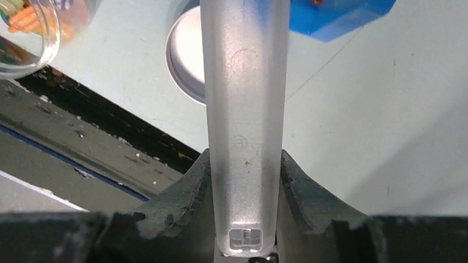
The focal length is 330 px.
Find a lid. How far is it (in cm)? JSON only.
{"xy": [184, 46], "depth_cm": 25.0}
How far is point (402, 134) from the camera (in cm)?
28.7
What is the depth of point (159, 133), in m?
0.309
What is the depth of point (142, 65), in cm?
26.4
